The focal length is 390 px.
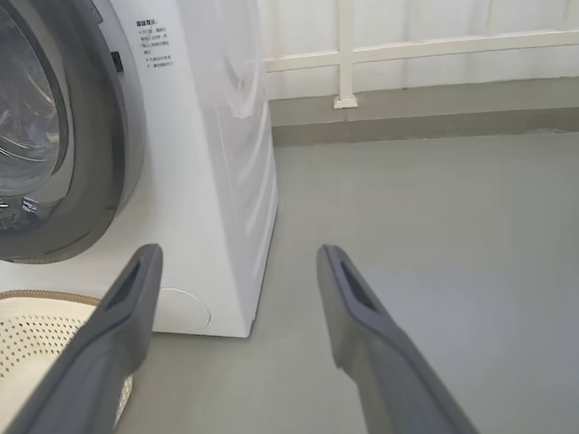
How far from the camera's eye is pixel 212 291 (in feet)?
1.778

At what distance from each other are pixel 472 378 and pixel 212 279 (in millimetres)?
354

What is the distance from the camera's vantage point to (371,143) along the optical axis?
115.8 cm

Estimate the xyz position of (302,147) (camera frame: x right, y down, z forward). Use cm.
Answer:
(3.8, -21.0, 118.8)

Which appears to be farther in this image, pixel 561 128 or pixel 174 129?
pixel 561 128

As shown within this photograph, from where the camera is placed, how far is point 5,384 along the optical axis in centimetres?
57.5

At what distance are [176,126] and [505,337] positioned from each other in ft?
1.729

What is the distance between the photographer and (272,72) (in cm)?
116.8

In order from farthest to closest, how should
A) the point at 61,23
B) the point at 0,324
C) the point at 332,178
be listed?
the point at 332,178 > the point at 0,324 > the point at 61,23

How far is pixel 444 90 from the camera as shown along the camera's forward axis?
1228 mm

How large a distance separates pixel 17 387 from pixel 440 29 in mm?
1225

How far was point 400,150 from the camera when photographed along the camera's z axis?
1.104 metres

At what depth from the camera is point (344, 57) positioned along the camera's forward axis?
109.2 centimetres

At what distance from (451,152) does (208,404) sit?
0.849 meters

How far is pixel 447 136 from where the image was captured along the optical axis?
44.82 inches

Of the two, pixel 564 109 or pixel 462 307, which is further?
pixel 564 109

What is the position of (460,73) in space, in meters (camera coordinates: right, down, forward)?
(0.494, -0.420, 1.210)
